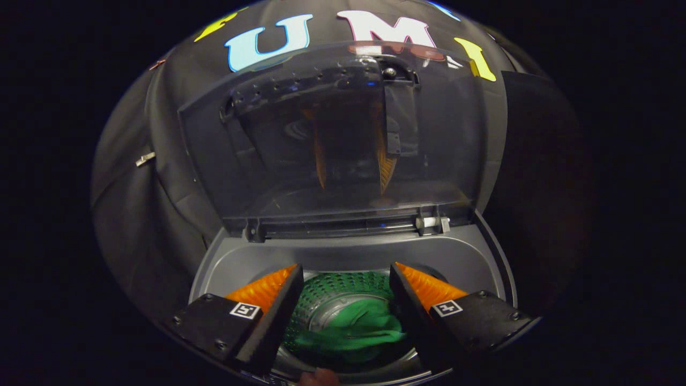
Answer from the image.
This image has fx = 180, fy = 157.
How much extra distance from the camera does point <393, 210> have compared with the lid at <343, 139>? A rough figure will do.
about 48 millimeters

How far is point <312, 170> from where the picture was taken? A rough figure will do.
about 177 millimeters

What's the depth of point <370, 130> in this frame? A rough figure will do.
about 149 millimeters

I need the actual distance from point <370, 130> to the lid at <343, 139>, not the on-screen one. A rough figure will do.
about 28 millimeters

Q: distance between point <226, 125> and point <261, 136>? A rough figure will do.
about 50 millimeters

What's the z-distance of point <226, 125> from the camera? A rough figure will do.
about 140 millimeters

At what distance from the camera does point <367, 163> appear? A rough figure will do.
about 171 millimeters

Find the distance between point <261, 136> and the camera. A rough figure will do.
about 152 millimeters

